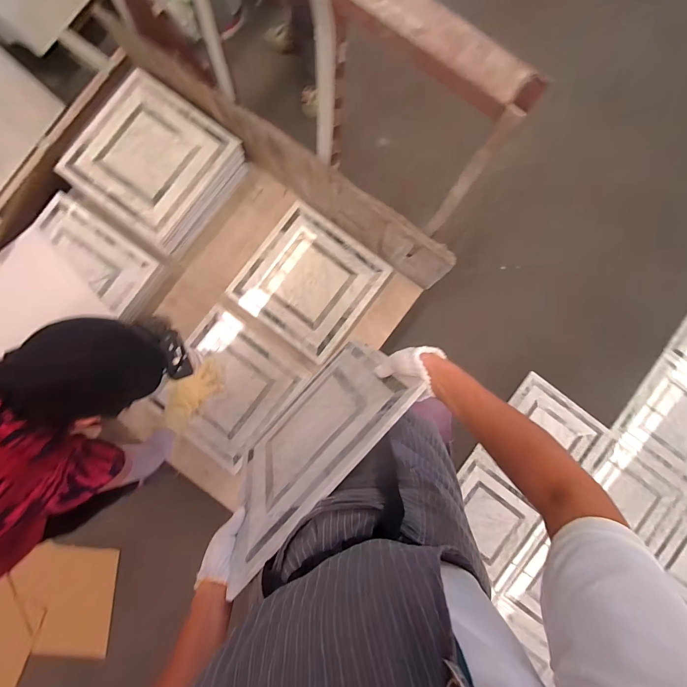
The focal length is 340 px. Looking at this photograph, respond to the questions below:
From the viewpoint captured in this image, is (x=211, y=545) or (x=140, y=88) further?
(x=140, y=88)

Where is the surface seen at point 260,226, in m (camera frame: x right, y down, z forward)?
(-0.305, -0.432, 1.244)

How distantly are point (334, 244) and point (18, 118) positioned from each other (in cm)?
124.9

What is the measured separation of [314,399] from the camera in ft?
2.385

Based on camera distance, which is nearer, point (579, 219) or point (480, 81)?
point (480, 81)

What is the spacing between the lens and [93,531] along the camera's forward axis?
5.342ft

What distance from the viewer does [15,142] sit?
124.2 centimetres

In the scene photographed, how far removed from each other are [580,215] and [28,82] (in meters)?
2.463

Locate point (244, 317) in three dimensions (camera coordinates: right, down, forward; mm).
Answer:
(-330, -86, 1130)

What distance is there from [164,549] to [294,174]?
2.080m

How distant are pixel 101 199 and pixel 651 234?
220.7 centimetres

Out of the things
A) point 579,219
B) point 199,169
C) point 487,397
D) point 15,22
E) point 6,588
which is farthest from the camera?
point 579,219

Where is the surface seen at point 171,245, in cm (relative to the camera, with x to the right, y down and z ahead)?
(-55.9, -31.8, 109.6)

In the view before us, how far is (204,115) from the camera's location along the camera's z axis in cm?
106.2

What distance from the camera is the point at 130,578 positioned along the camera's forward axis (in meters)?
1.751

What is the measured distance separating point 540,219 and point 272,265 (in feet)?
5.319

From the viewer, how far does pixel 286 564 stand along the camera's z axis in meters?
0.412

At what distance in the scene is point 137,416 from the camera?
1.130 m

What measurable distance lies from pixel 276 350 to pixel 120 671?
1883 millimetres

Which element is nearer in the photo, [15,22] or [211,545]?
[211,545]

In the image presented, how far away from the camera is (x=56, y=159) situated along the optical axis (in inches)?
42.53

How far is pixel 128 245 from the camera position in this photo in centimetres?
109.9

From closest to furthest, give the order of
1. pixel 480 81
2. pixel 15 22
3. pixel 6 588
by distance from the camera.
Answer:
pixel 480 81
pixel 15 22
pixel 6 588
